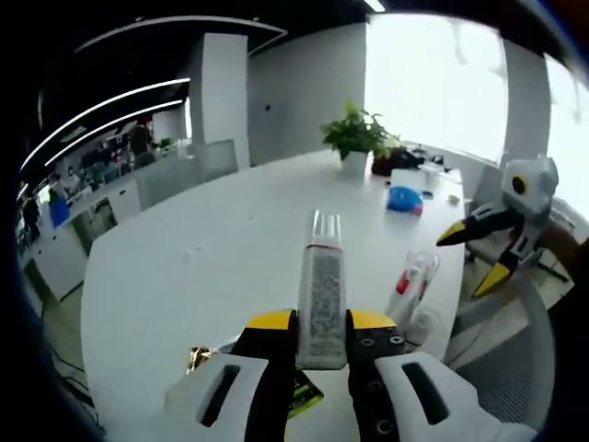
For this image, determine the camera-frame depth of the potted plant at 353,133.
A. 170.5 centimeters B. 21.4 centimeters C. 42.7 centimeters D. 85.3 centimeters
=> D
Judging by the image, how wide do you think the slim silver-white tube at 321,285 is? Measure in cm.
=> 2.8 centimeters
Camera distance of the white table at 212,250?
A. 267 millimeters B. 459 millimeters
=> B
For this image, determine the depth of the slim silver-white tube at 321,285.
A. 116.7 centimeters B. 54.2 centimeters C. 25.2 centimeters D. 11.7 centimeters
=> D
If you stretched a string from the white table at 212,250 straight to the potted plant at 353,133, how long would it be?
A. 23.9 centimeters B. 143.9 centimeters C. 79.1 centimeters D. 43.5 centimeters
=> C
